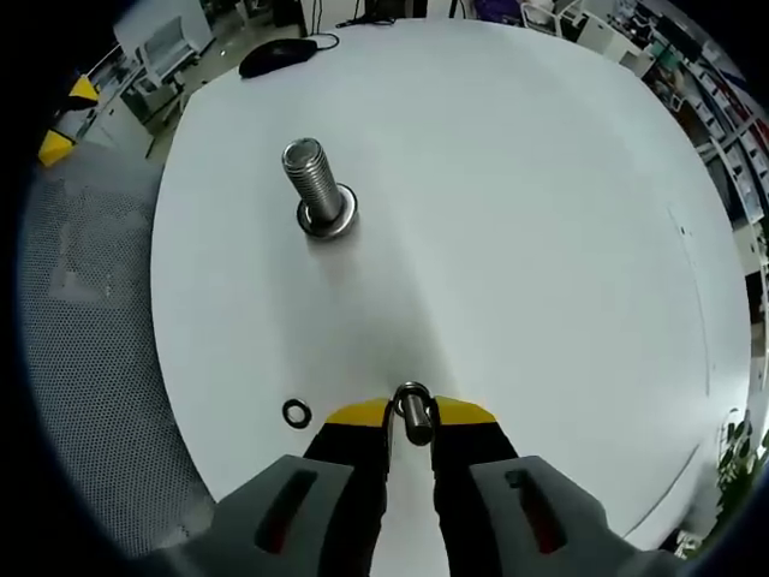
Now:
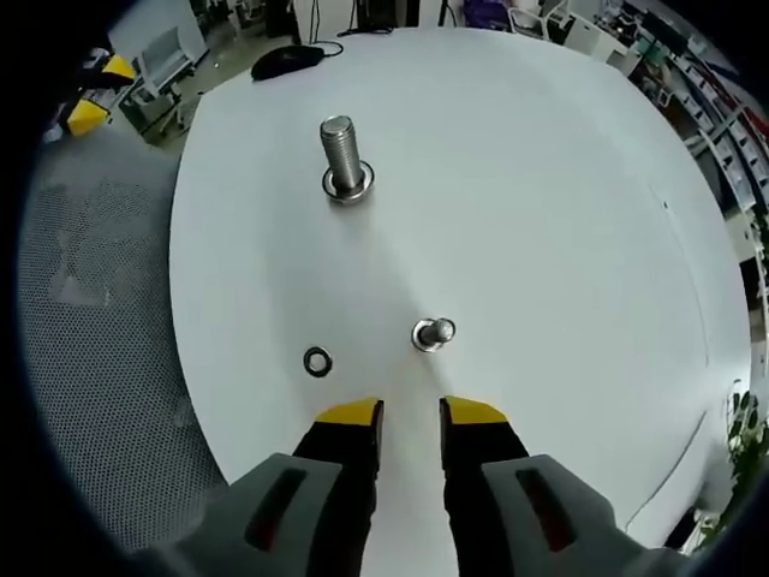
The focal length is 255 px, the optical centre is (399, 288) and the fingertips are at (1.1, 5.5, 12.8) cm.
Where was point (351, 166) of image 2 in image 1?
[327, 198]
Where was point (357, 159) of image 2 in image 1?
[334, 188]
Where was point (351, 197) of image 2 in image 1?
[330, 233]
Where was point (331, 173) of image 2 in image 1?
[305, 205]
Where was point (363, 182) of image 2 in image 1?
[343, 214]
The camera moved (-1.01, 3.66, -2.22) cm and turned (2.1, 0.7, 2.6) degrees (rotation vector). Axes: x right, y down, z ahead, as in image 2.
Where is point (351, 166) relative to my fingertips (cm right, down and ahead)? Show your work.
In image 1: (327, 198)
Lens distortion: too large to triangulate
Estimated depth ≈ 14.3 cm
Right of the camera ≈ -3.0 cm
Down from the camera ≈ -7.6 cm
From the fingertips = (right, down, depth) - fingertips = (-3.0, -7.6, 14.3) - (1.1, 5.5, 12.8) = (-4.1, -13.1, 1.5) cm
Between the fingers? no
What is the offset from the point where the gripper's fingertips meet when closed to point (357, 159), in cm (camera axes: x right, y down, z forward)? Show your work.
In image 1: (334, 188)
Lens distortion: too large to triangulate
Estimated depth ≈ 14.2 cm
Right of the camera ≈ -2.6 cm
Down from the camera ≈ -8.0 cm
From the fingertips = (right, down, depth) - fingertips = (-2.6, -8.0, 14.2) - (1.1, 5.5, 12.8) = (-3.7, -13.5, 1.4) cm
Between the fingers? no
